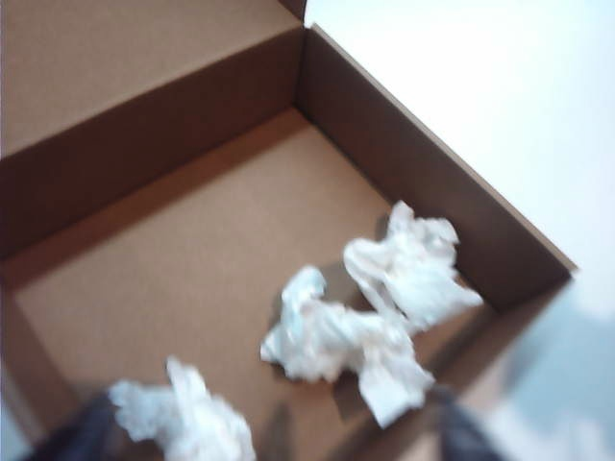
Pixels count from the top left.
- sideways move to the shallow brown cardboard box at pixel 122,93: Left: 7.9 cm.
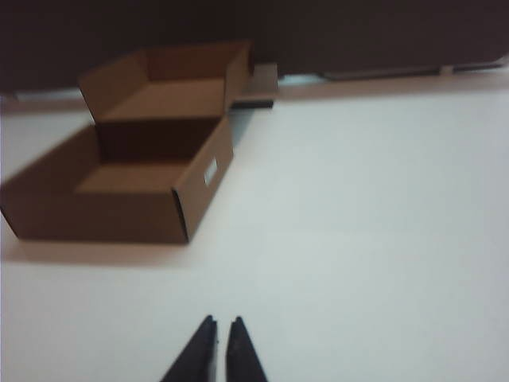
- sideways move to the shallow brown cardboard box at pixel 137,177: Left: 16.2 cm.
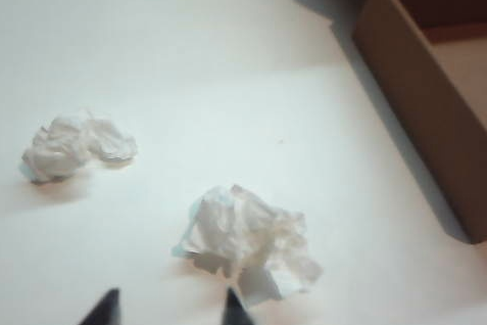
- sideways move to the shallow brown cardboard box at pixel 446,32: Right: 20.6 cm.
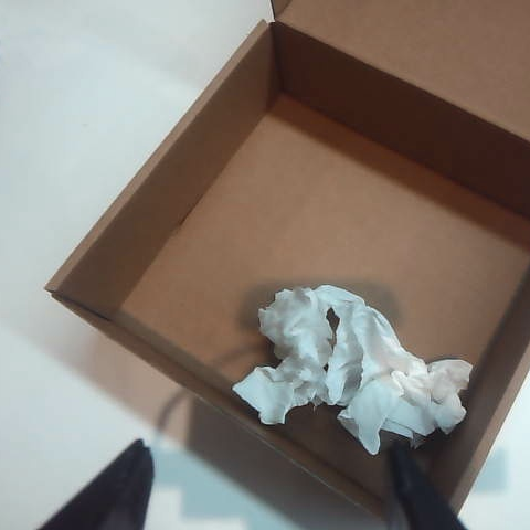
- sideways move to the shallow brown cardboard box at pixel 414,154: Right: 6.4 cm.
